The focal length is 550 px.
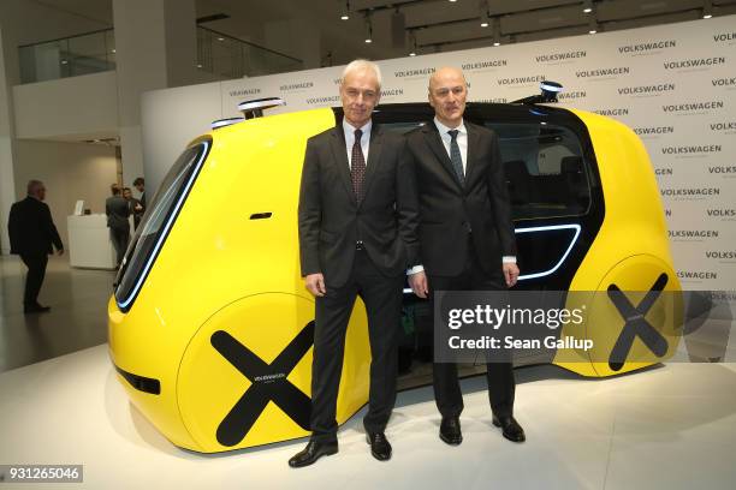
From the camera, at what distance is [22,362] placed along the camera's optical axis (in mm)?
4035

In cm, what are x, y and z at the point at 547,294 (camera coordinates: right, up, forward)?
(95, -26, 289)

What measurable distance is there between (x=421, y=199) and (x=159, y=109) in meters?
6.01

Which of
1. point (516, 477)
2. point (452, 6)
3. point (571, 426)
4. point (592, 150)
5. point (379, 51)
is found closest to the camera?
point (516, 477)

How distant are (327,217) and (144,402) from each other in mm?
1091

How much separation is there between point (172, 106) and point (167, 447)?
5.61m

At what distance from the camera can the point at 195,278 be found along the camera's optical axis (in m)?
2.28

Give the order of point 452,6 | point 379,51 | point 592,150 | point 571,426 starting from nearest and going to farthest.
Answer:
point 571,426, point 592,150, point 452,6, point 379,51

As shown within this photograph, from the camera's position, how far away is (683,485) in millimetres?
2035

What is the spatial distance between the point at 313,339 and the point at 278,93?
4636 mm

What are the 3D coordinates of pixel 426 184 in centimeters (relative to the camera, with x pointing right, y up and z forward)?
(24, 25, 230)

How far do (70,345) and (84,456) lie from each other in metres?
2.29

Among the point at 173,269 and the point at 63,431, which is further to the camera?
the point at 63,431

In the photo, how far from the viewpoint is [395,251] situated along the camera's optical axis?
2217 millimetres

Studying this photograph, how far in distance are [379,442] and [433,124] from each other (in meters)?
1.39

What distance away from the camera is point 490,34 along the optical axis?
12398 millimetres

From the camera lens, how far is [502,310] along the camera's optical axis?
2443 mm

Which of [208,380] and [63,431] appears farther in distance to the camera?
[63,431]

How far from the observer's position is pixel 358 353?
2514 mm

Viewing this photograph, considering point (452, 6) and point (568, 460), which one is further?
point (452, 6)

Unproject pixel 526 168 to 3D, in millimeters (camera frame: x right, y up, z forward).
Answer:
(830, 401, 2881)

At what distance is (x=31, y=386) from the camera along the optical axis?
136 inches

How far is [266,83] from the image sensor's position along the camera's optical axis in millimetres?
6523
